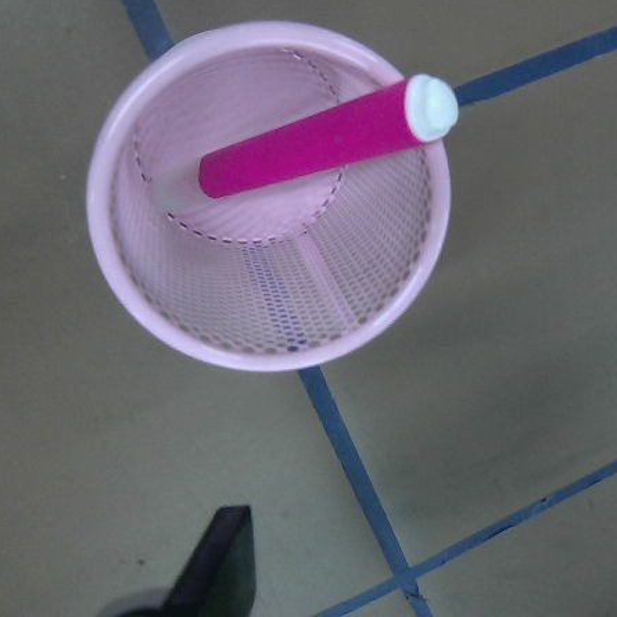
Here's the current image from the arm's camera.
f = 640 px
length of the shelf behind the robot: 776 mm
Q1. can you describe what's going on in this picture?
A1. a light pink mesh basket sits on a grayish surface marked with blue lines. a bright pink stick with a white end is leaning inside it and poking out over the rim. part of a dark gripper shows at the bottom left.

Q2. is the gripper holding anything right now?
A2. no, nothing

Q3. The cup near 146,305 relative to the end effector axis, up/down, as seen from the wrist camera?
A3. Up 5.2 cm.

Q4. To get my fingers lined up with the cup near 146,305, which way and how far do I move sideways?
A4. Left 7.5 cm.

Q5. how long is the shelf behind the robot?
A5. 776 mm

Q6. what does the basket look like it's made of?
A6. it looks like it's made of plastic or coated metal mesh.

